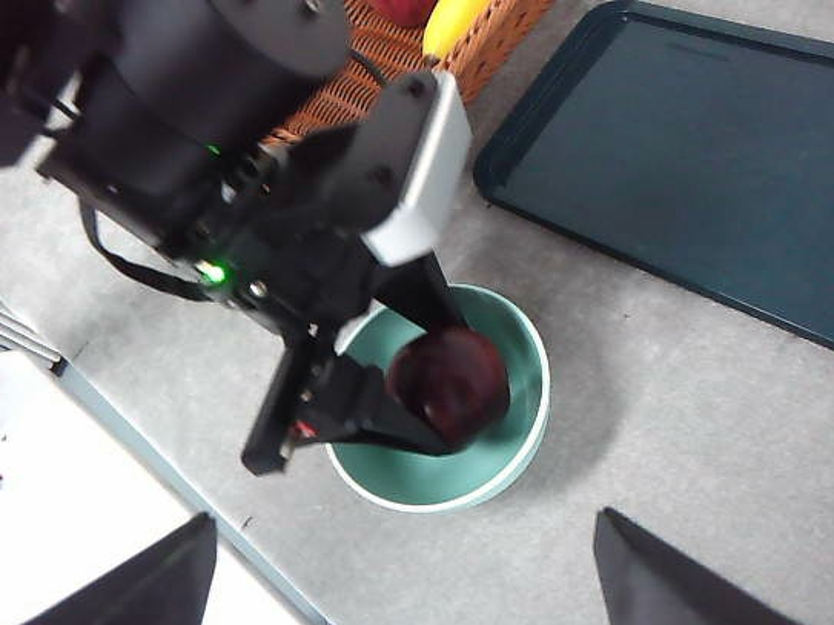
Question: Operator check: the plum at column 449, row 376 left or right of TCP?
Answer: Should be right.

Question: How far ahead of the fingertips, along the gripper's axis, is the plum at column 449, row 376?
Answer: It's 18.8 cm.

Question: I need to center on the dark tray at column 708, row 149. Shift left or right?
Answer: My answer: right.

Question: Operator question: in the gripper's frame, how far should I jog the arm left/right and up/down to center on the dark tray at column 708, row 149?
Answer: It's 17.0 cm right and 4.4 cm up in the gripper's frame.

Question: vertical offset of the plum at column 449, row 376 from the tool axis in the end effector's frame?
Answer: The TCP, moving up or down in gripper coordinates to center on the plum at column 449, row 376, needs to go 4.6 cm down.

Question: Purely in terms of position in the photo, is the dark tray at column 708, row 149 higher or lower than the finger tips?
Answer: The dark tray at column 708, row 149 is higher in the photo.

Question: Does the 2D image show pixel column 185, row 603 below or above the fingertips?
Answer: In the 2D image, pixel column 185, row 603 is below the fingertips.

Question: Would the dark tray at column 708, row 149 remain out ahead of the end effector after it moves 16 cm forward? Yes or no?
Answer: yes

